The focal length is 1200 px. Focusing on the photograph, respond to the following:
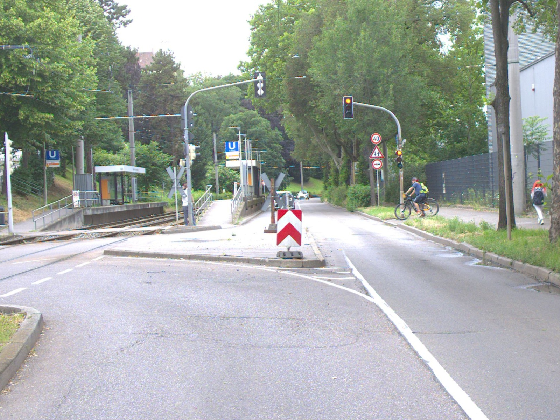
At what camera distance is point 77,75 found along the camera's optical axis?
197 feet

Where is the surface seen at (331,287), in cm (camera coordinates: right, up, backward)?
(81, -121, -1873)

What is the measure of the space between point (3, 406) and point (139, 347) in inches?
126

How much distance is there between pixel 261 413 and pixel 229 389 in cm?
101

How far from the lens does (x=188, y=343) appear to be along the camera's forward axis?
12.0 metres

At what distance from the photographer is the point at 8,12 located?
2341 inches

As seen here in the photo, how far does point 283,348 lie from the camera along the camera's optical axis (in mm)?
11540

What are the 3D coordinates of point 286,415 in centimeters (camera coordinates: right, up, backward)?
(4, -138, -810)

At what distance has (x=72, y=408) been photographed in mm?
8316

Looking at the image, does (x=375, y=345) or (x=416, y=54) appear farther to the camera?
(x=416, y=54)

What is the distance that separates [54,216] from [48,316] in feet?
157

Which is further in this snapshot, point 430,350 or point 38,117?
point 38,117

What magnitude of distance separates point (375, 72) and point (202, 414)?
60578 millimetres

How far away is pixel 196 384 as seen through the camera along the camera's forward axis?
9.31 meters

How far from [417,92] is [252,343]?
191 ft

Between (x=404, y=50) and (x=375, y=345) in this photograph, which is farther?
(x=404, y=50)

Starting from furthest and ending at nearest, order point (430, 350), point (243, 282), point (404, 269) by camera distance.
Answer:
point (404, 269) > point (243, 282) > point (430, 350)

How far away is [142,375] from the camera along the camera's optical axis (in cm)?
989

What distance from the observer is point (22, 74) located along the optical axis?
5951 centimetres

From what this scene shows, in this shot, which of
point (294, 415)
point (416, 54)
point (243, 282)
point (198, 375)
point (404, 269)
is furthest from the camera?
point (416, 54)

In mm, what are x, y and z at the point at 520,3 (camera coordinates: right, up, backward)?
(5982, 5082, -29665)

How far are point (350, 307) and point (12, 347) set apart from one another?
5949mm

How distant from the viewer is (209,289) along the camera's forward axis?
18502 millimetres
